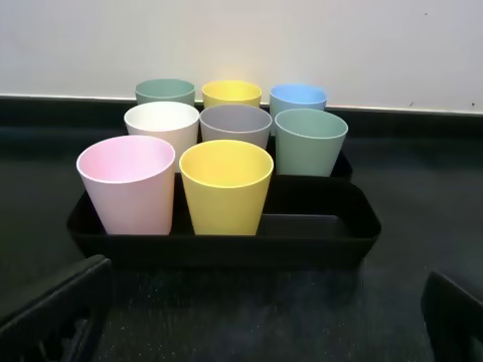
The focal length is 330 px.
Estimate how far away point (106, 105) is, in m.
0.471
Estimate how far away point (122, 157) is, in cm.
28.6
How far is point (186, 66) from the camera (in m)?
0.464
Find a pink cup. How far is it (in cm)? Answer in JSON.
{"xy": [125, 165], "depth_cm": 29.0}
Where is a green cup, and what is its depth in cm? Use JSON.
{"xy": [304, 137], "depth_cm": 32.6}
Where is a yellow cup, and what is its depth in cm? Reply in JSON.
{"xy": [225, 165], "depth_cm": 29.4}
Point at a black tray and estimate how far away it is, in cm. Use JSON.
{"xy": [320, 227], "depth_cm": 34.0}
